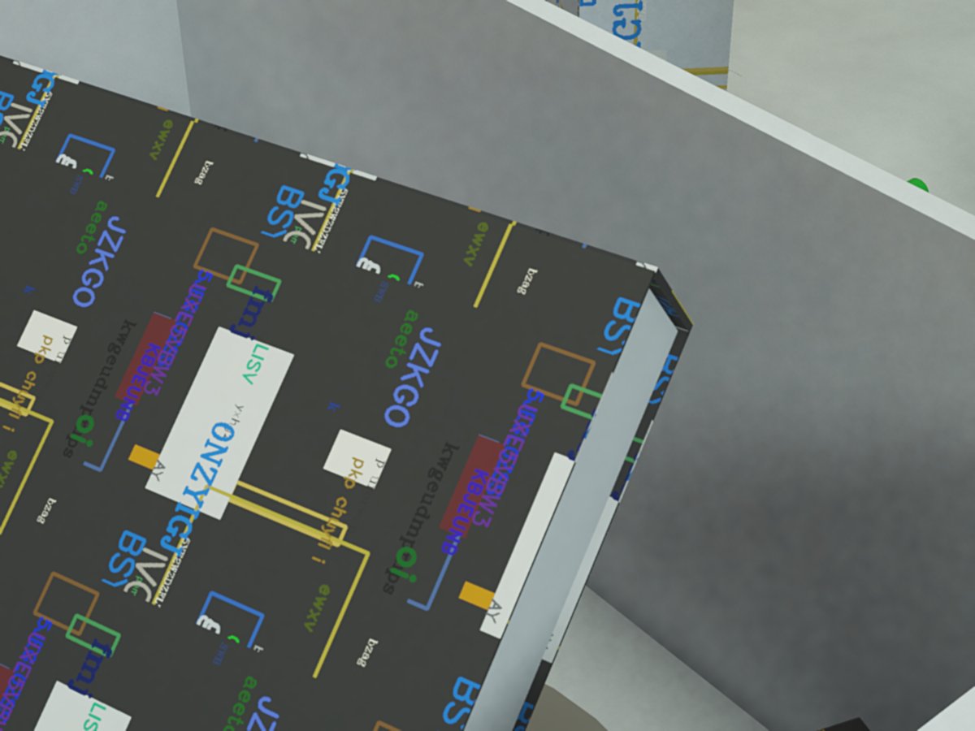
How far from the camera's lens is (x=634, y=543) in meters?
0.473

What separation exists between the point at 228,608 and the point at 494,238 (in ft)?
0.259

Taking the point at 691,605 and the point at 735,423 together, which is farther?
the point at 691,605

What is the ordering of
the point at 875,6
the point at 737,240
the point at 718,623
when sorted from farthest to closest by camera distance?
the point at 875,6, the point at 718,623, the point at 737,240

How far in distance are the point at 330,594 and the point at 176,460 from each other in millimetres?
39

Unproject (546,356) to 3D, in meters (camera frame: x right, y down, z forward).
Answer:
(0.010, -0.002, 0.302)

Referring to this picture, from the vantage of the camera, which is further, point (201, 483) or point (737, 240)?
point (737, 240)

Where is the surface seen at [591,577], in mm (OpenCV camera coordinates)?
(29, 59, 498)

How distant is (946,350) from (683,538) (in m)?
0.118

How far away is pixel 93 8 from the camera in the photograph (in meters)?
0.536

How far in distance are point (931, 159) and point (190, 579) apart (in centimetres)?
45.8

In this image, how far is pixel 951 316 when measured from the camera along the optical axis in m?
0.350

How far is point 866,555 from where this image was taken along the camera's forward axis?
1.312 ft

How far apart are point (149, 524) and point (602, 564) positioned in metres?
0.199

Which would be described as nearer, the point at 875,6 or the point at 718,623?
the point at 718,623

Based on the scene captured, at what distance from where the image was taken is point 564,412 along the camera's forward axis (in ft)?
0.978

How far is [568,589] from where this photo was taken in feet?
1.054

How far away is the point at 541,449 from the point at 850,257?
10.1cm

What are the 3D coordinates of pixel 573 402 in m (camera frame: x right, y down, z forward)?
(0.014, 0.006, 0.298)

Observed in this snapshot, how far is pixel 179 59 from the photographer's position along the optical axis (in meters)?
0.565

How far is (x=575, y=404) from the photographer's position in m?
0.298

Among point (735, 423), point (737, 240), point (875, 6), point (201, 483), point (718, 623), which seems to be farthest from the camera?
point (875, 6)

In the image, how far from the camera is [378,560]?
0.986ft
